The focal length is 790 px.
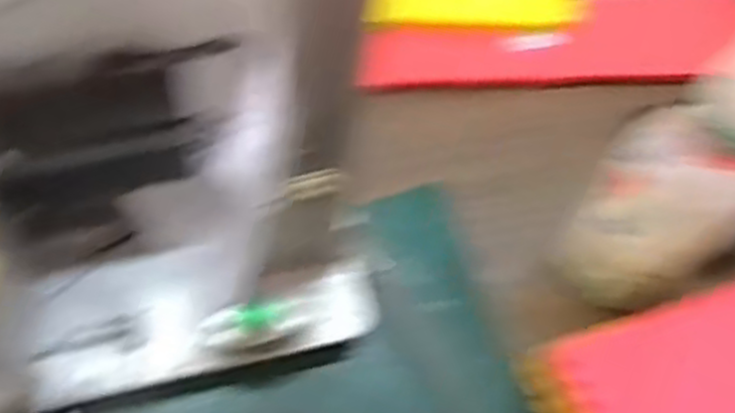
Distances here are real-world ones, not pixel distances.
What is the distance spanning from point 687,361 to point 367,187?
23.6cm

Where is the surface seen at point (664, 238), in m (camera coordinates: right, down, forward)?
(0.155, 0.018, 0.458)

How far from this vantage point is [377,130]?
569 millimetres

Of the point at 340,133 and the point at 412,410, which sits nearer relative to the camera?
the point at 340,133

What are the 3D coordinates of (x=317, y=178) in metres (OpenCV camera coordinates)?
(-0.025, -0.013, 0.372)

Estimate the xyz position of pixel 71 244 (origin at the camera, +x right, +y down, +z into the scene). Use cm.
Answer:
(-18.6, 2.4, 47.5)

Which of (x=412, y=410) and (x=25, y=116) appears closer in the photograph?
(x=25, y=116)

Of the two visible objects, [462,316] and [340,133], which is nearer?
[340,133]

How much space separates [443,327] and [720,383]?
0.146m

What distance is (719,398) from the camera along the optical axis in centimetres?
41.9

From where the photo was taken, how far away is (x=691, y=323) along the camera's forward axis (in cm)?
43.8

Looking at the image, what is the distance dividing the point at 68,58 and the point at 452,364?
0.285m

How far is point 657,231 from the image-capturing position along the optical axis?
1.500 feet

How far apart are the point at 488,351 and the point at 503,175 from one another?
0.137 m

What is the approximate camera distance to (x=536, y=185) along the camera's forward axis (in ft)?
1.859

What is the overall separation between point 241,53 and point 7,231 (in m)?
0.175

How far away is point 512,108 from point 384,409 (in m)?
0.223

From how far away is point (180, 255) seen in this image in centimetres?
47.4

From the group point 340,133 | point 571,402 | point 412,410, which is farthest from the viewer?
point 412,410

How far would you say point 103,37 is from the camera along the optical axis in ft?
1.427

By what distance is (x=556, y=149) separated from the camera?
56.1 centimetres

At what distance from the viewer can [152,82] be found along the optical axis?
432 millimetres

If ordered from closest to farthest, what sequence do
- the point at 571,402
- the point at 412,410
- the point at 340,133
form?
the point at 340,133 → the point at 571,402 → the point at 412,410
